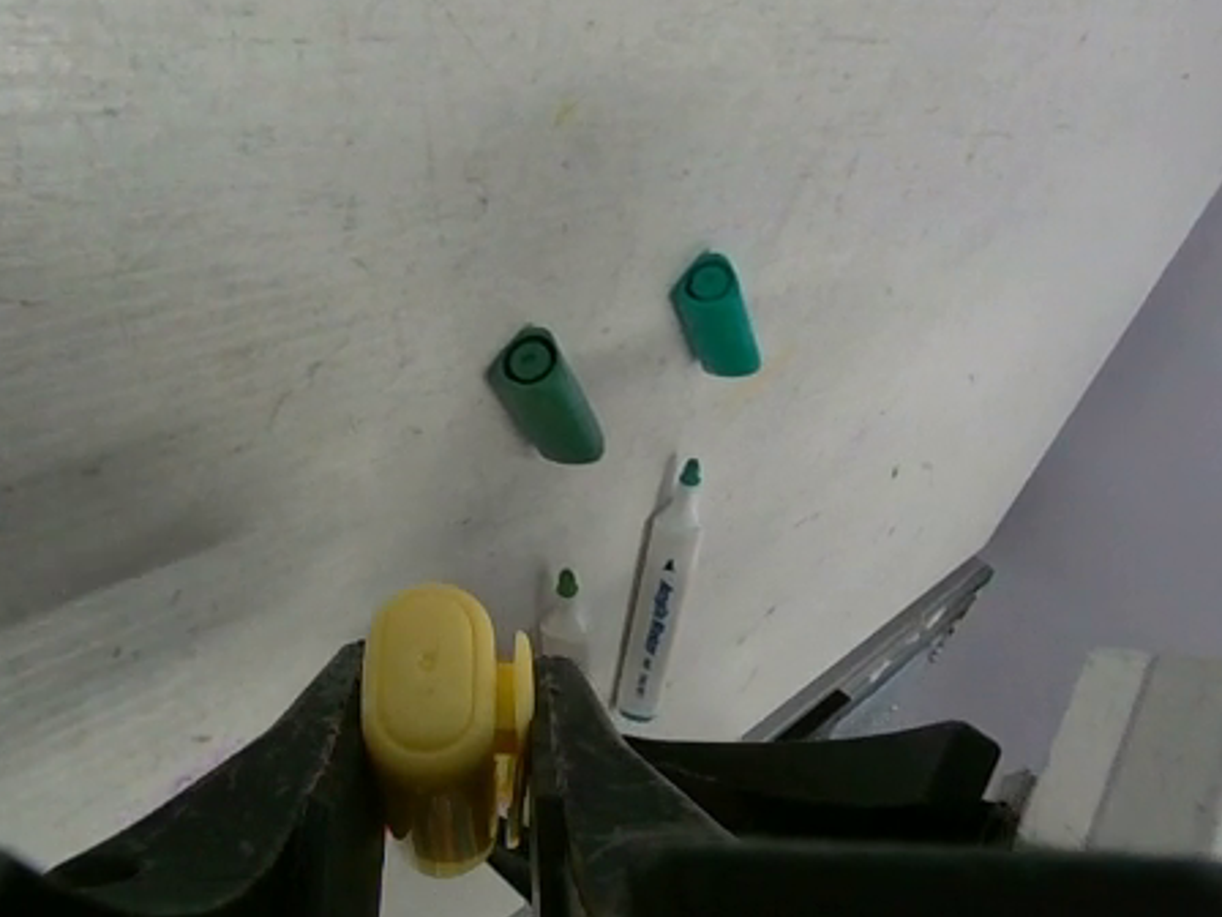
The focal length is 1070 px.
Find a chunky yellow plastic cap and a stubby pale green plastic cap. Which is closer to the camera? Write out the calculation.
Chunky yellow plastic cap: pixel (448, 710), depth ≈ 12.4 cm
Stubby pale green plastic cap: pixel (707, 301), depth ≈ 20.4 cm
Compare the depths: 12.4 < 20.4
Answer: chunky yellow plastic cap
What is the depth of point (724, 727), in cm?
46.4
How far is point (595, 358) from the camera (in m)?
0.201
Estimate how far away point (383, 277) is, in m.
0.147
